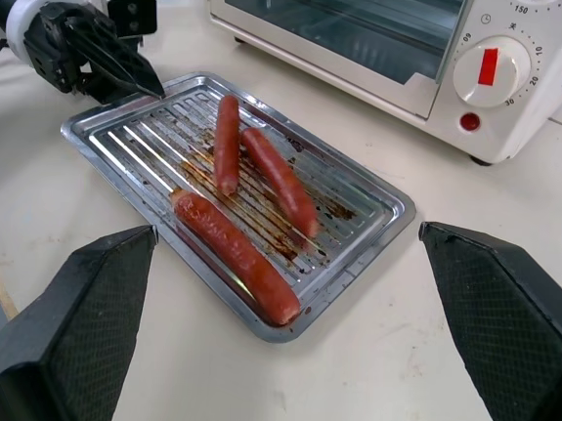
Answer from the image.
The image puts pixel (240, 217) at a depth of 25.8 cm.
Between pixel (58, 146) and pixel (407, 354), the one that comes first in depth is pixel (407, 354).
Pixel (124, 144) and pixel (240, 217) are 11.9 cm apart.
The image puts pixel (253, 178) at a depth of 28.2 cm.
